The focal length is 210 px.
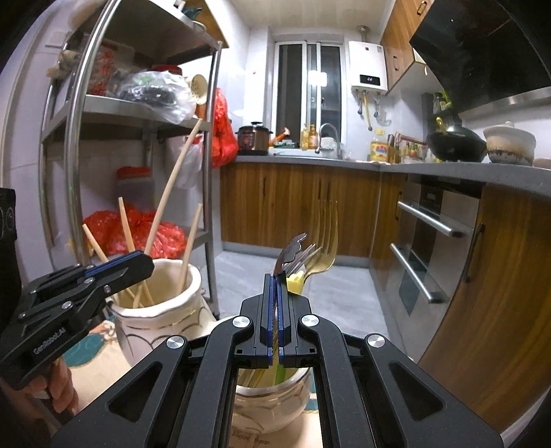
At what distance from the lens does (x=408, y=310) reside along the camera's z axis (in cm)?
68.9

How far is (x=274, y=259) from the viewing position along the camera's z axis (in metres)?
1.670

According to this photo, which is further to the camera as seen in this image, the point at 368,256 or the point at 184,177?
the point at 368,256

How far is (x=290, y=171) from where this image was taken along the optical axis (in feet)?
4.835

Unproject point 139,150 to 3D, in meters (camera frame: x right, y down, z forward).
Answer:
(-0.623, -0.356, 0.777)

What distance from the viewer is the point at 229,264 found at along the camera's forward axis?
5.142ft

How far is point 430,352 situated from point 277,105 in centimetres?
234.6

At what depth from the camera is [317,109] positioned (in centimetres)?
192.1

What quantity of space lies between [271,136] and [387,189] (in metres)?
1.386

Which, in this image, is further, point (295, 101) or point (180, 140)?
point (295, 101)

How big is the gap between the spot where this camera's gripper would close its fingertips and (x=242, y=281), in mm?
1285

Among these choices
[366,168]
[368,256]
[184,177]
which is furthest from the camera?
[368,256]

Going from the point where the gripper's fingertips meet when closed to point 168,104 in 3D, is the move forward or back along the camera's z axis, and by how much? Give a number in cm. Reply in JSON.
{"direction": "forward", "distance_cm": 32.2}

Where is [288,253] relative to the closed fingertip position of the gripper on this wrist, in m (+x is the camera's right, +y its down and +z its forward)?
(0.006, -0.022, -0.011)

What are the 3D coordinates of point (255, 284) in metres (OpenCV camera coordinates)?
(-0.132, 0.362, 1.332)

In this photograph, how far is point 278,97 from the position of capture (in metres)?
1.971

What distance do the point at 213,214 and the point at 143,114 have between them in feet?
4.081

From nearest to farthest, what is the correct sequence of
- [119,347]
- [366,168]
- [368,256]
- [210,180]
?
[119,347] < [210,180] < [366,168] < [368,256]

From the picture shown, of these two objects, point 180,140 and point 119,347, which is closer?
point 119,347

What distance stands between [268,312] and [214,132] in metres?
1.423

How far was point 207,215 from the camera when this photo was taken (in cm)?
81.8

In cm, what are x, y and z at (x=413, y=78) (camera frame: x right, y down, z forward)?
(103.9, -112.4, 103.9)

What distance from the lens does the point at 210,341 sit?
0.067 metres

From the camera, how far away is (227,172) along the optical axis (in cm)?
158.7

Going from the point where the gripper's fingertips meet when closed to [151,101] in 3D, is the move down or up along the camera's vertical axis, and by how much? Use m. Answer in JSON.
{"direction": "up", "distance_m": 0.358}

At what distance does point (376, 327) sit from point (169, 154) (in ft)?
4.345

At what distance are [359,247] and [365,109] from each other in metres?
1.312
